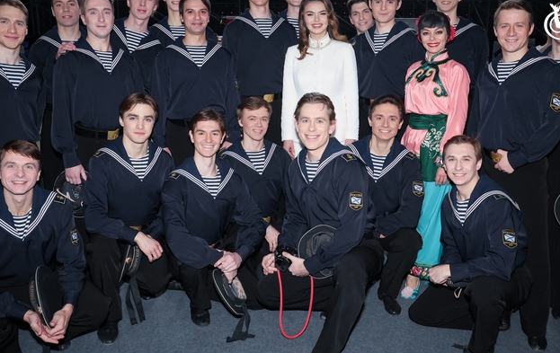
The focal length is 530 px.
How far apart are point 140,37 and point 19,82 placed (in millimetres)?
1044

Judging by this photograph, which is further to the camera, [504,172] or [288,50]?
[288,50]

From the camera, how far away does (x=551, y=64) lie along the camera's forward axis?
9.06 feet

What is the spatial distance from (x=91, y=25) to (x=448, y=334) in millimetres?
2838

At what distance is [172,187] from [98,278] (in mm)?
632

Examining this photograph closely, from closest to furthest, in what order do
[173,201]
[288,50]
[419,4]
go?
[173,201] < [288,50] < [419,4]

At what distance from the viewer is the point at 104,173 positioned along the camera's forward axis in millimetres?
3042

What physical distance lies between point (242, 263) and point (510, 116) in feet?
5.50

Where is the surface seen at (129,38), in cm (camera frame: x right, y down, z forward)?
(-111, -103, 392)

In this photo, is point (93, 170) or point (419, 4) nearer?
point (93, 170)

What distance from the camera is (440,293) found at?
9.52 feet

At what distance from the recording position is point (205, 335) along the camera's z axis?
2.91m

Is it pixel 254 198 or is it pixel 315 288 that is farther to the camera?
pixel 254 198

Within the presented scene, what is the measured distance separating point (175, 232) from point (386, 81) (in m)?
1.75

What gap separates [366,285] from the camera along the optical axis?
2619 mm

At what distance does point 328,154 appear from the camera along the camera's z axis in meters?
2.88

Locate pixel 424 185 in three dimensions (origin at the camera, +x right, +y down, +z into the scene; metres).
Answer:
(0.88, 0.05, 3.22)

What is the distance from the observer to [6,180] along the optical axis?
2.53 metres

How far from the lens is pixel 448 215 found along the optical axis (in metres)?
2.87

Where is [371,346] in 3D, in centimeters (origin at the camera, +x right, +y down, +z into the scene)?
(48, 89, 280)

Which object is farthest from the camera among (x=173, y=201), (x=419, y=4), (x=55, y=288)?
(x=419, y=4)

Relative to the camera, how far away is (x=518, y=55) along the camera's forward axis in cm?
285

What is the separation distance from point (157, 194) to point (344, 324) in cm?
138
